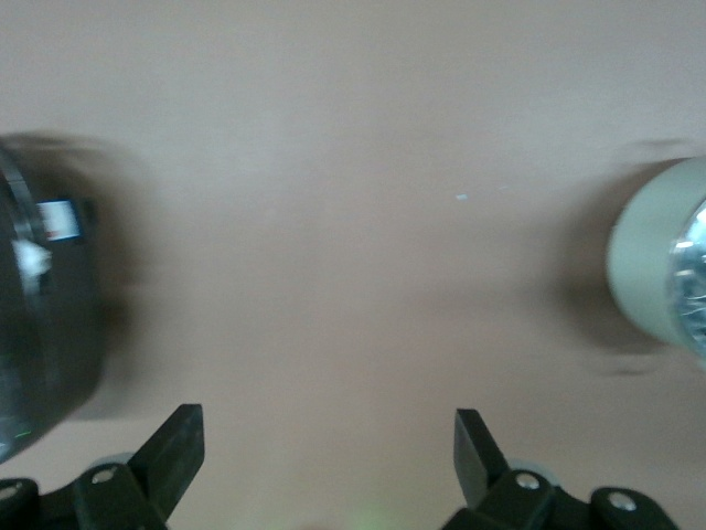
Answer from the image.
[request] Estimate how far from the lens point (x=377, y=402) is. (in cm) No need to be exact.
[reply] Roughly 63 cm.
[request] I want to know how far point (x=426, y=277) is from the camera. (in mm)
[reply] Approximately 591 mm.
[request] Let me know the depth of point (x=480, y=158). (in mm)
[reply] It's roughly 558 mm from the lens.
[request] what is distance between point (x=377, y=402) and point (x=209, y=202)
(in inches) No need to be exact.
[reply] Best guess: 15 in.
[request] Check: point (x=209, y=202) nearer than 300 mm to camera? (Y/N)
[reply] N
